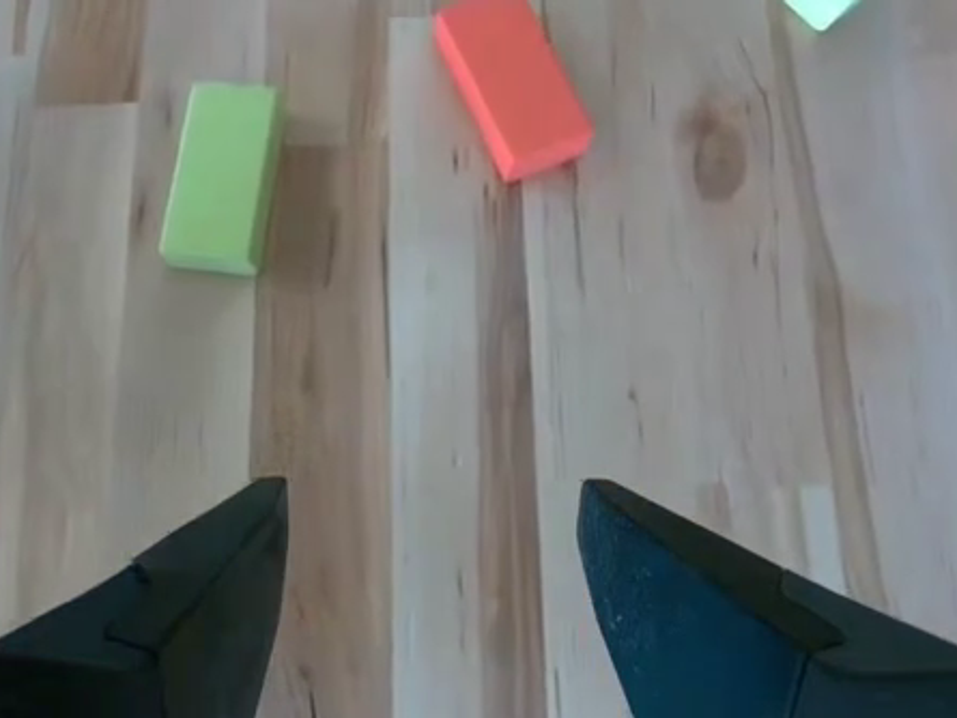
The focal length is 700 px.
A sideways reach starts at the green bar located at 218,147 and ends at the red bar located at 512,112. Which image direction is that, right or left? -> right
To keep the green bar located at 218,147 from colliding with the red bar located at 512,112, which sideways direction in the image should it not be moved, left or right? -> right
